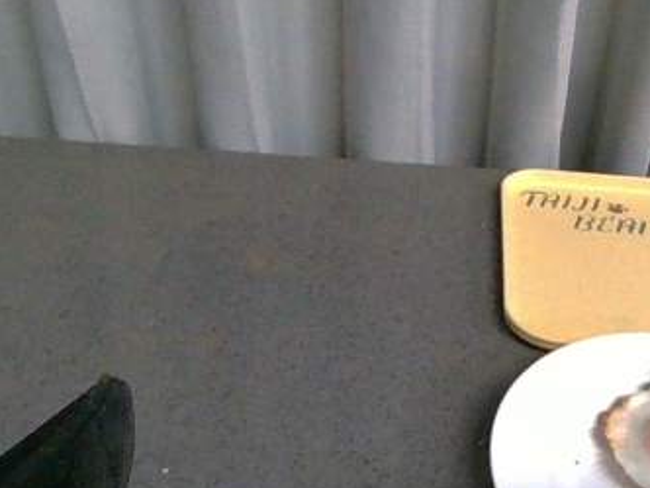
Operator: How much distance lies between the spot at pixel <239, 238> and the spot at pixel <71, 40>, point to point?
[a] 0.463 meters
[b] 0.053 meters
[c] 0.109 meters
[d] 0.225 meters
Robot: [d]
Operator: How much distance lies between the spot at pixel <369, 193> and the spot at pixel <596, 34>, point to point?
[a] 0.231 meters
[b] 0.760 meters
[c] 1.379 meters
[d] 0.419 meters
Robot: [a]
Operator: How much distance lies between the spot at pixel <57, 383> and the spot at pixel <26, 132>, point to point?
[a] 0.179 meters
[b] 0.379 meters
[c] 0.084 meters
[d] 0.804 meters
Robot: [b]
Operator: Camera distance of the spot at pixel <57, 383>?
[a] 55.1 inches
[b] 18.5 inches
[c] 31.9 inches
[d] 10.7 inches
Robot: [b]
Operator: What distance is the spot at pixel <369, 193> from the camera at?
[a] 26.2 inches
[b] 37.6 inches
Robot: [a]
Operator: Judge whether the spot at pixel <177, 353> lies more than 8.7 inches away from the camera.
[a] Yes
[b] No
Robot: [a]
